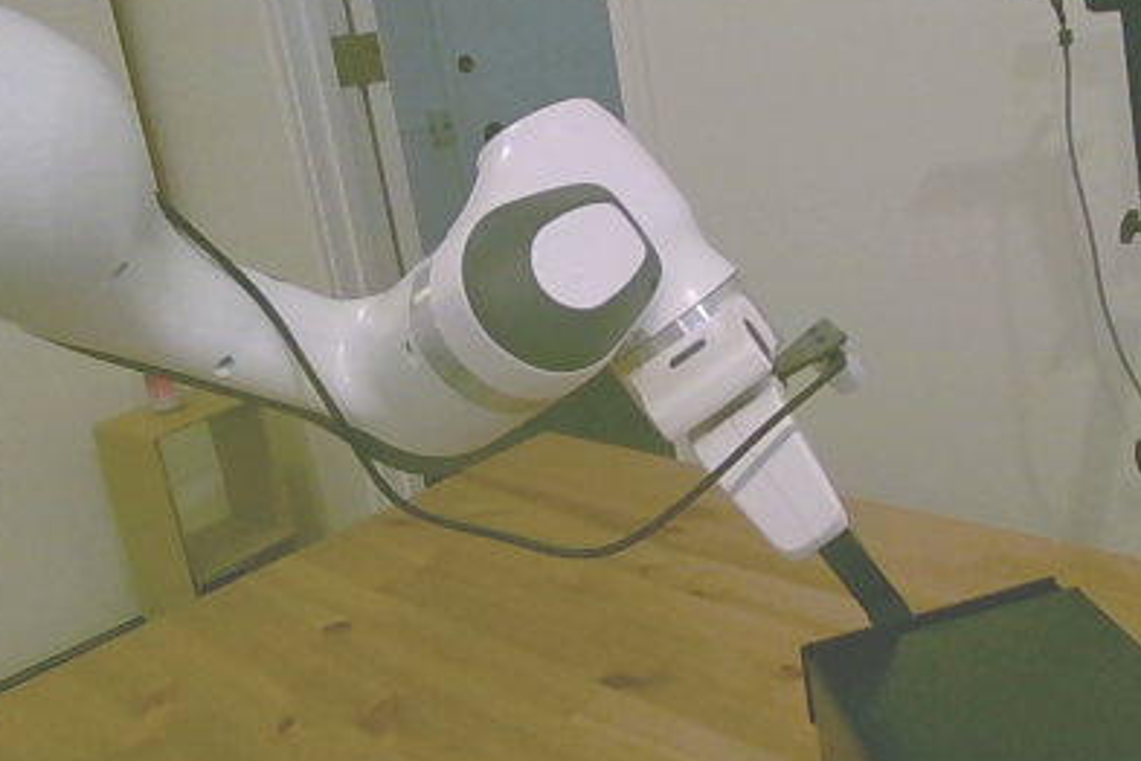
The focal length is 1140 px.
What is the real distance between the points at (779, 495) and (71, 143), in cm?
32.3
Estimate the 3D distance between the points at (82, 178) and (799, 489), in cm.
32.2
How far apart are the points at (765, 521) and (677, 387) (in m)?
0.076
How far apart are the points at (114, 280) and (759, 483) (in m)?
0.285
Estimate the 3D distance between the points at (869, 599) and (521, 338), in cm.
26.0
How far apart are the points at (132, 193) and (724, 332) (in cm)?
27.1
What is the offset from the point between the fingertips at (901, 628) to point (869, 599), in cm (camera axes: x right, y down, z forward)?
-2.0, -2.0, -1.5
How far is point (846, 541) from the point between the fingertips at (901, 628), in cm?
6.9
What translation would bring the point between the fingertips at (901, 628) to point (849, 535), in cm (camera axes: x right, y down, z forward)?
-3.2, -5.8, -2.5
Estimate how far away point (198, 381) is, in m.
0.528
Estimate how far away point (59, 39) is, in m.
0.411
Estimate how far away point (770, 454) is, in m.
0.535
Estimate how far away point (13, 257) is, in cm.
39.5
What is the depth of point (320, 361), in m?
0.559
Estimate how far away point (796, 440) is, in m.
0.536
